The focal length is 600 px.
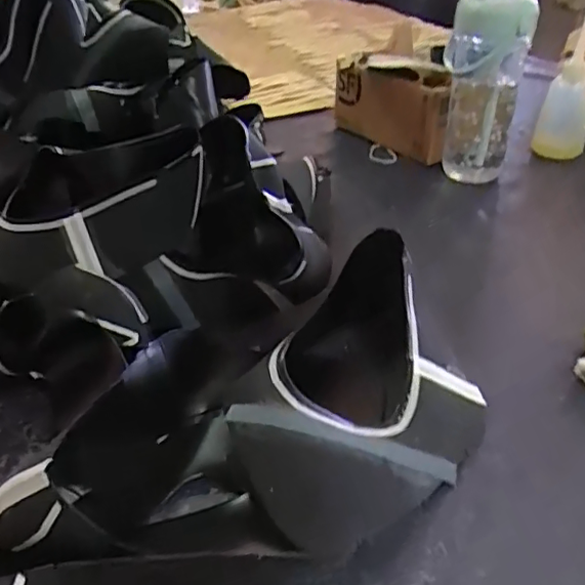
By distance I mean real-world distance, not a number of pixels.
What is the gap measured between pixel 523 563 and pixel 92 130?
570 millimetres

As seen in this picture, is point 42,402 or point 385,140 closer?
point 42,402

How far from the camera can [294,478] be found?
36.4cm

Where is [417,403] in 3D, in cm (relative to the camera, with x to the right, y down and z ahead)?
(9.0, 7.9, 43.5)

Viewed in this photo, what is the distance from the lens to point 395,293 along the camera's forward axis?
517 mm

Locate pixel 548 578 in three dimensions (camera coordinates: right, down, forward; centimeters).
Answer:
(14.7, 16.4, 34.8)

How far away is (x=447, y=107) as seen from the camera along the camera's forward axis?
2.526ft

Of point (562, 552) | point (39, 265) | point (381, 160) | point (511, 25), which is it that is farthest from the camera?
point (381, 160)

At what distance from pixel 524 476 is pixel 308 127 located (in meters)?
0.733

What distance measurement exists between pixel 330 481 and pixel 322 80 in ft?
3.159

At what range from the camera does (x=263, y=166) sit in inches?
20.98

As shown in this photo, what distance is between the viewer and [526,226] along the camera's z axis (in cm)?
68.4

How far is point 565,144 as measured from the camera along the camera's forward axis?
0.839 m

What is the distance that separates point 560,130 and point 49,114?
652mm

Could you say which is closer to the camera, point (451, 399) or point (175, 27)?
point (451, 399)

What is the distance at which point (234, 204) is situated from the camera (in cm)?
58.3

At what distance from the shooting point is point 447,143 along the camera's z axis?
0.798 m

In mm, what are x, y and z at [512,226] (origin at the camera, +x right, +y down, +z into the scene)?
(249, -74, 689)

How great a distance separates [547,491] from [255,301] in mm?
288

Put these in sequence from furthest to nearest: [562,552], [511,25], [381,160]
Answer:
[381,160] → [511,25] → [562,552]

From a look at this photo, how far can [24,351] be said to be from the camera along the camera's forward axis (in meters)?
0.448

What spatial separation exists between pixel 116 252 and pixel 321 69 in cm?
78.4

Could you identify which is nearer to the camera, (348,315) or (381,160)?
(348,315)
